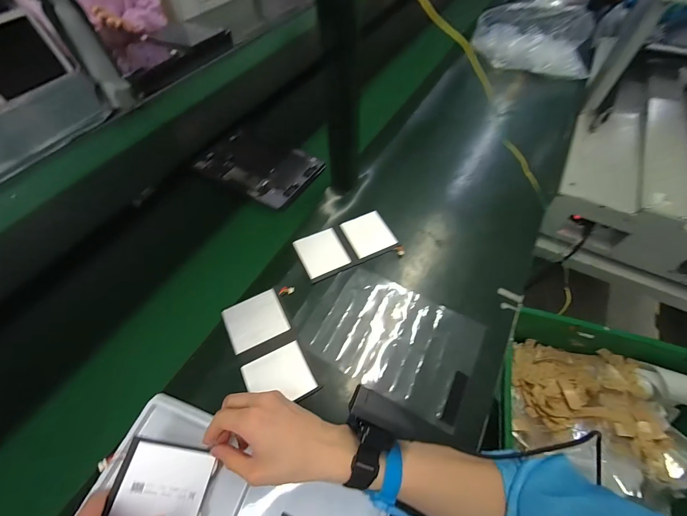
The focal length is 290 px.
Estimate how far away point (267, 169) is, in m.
0.644
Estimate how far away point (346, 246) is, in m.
0.523
